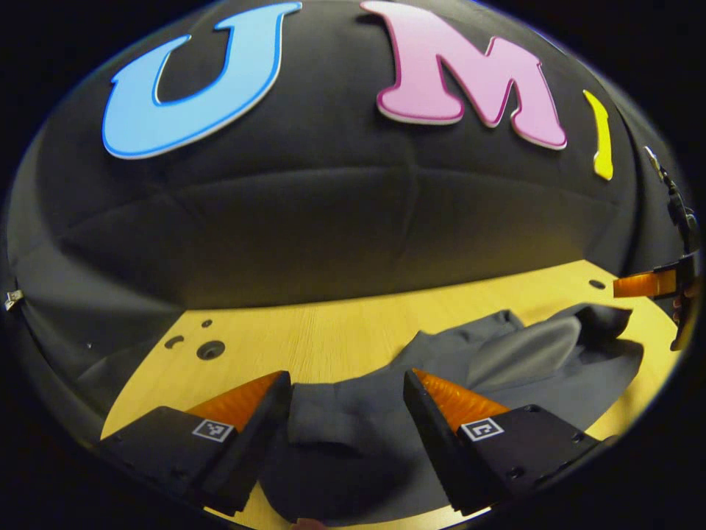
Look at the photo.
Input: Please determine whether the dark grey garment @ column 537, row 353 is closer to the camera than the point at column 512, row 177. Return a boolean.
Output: true
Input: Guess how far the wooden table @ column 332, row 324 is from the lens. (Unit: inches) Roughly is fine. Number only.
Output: 15
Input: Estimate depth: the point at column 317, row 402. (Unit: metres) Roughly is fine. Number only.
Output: 0.22
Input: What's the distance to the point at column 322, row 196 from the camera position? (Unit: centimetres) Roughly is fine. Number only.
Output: 28
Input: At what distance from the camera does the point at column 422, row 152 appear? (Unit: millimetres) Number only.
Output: 258
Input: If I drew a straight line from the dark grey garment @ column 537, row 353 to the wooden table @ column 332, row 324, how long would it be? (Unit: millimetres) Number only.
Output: 324
